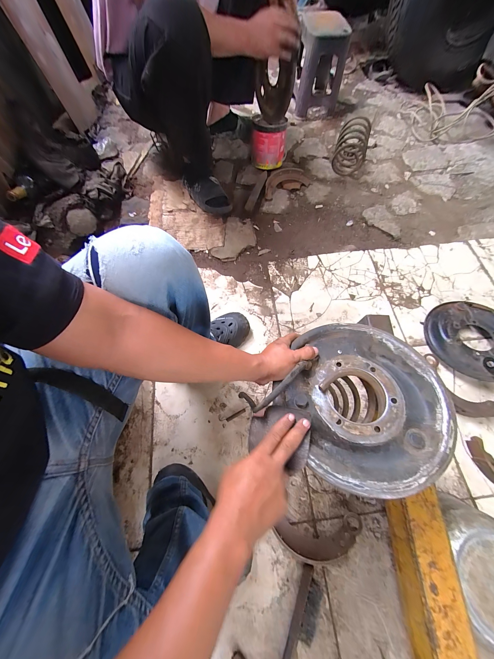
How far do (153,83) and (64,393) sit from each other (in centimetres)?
74.1

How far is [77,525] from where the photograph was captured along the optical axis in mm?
252

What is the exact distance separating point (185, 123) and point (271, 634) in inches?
50.56

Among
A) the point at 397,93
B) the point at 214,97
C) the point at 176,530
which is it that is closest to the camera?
the point at 176,530

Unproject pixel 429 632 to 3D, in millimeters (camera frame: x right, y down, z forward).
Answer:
(291, 483, 353)

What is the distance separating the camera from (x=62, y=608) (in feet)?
0.70

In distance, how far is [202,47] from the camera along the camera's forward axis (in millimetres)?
495

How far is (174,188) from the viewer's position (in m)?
0.94

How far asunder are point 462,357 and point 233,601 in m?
0.85

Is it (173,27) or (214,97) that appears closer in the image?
(173,27)

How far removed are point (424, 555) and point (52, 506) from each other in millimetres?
580

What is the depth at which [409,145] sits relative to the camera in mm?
1083

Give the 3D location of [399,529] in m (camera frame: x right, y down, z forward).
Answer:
(0.292, 0.381, 0.423)

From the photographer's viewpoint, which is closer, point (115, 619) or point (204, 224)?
point (115, 619)

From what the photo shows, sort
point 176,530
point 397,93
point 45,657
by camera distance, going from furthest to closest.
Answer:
point 397,93 → point 176,530 → point 45,657

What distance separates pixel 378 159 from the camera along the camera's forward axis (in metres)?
1.02

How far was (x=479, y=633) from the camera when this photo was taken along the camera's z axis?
0.38m

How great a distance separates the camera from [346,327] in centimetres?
42.9

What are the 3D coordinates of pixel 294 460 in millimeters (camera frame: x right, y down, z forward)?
(70, 193, 328)

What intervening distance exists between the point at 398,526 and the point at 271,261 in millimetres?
795

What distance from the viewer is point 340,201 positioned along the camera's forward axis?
95.4cm

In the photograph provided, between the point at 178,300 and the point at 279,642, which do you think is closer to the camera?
the point at 178,300

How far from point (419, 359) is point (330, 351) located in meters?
0.14
